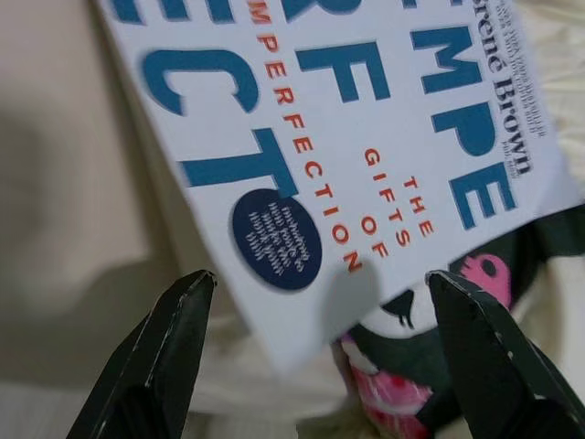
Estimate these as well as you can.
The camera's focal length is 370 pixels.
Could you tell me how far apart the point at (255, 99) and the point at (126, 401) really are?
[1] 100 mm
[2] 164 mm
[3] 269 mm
[1] 100 mm
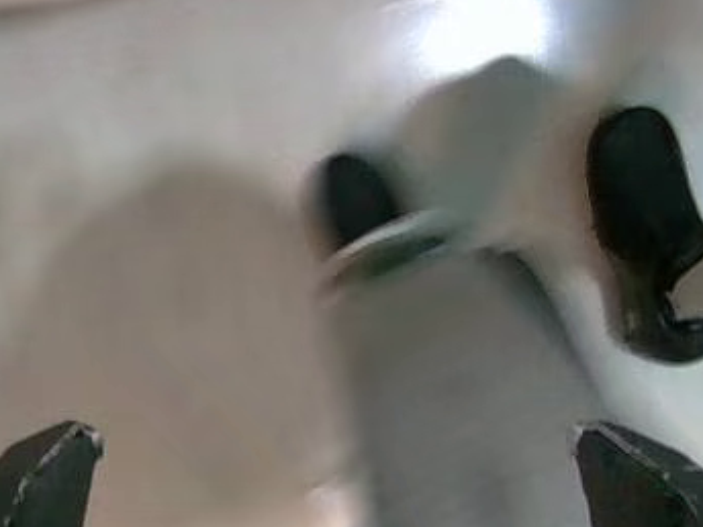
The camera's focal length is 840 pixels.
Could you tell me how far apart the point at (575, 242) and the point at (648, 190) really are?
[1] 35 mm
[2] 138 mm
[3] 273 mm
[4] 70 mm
[4] 70 mm
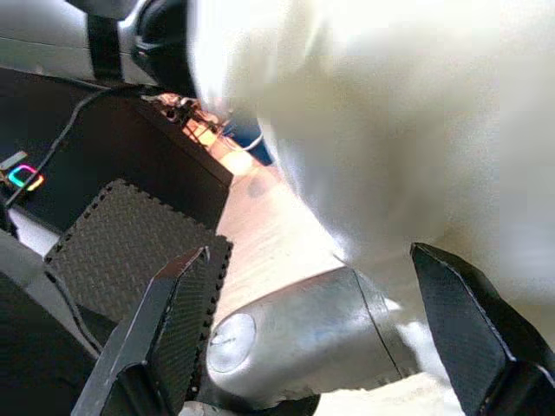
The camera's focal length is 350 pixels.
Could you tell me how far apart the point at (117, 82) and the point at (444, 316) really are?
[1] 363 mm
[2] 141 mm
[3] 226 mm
[3] 226 mm
